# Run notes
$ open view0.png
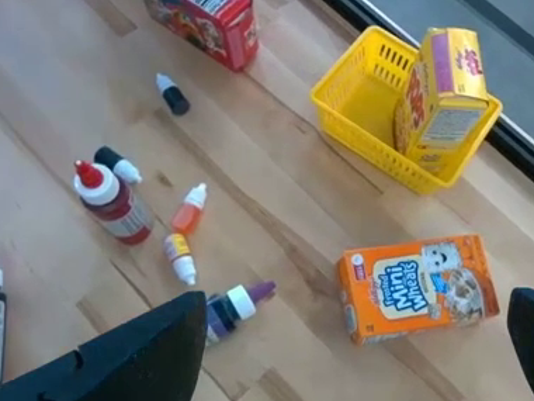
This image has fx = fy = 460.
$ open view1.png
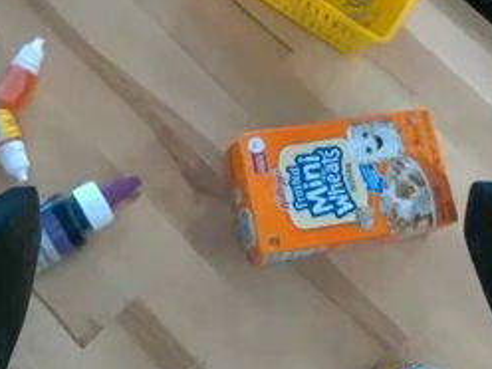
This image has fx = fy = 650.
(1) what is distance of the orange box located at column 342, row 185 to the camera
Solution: about 37.7 cm
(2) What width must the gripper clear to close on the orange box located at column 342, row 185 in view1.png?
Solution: about 7.3 cm
